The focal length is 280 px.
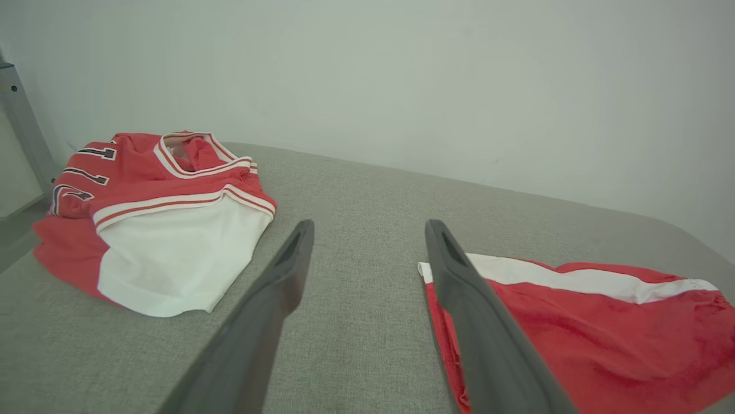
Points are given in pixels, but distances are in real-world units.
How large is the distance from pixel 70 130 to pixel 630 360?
1005 mm

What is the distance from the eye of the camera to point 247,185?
0.282 metres

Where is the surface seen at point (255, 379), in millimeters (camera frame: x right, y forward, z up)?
(-24, 61, -40)

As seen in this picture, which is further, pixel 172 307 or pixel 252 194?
pixel 252 194

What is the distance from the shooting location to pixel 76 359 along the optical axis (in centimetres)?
17.2

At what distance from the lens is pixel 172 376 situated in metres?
0.174

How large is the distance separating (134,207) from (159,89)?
475 millimetres

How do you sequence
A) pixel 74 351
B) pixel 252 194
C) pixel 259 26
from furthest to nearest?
pixel 259 26, pixel 252 194, pixel 74 351

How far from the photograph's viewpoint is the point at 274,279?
0.079 m

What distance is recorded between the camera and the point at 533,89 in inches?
22.59

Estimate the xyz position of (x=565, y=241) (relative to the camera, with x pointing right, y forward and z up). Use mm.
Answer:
(270, 372, -58)

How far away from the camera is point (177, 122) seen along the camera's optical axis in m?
0.606

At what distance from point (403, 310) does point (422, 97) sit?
468 millimetres

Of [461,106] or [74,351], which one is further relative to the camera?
[461,106]

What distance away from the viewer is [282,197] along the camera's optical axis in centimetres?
33.7

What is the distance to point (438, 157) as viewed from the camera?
0.651 meters

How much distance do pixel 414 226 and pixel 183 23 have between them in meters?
0.567

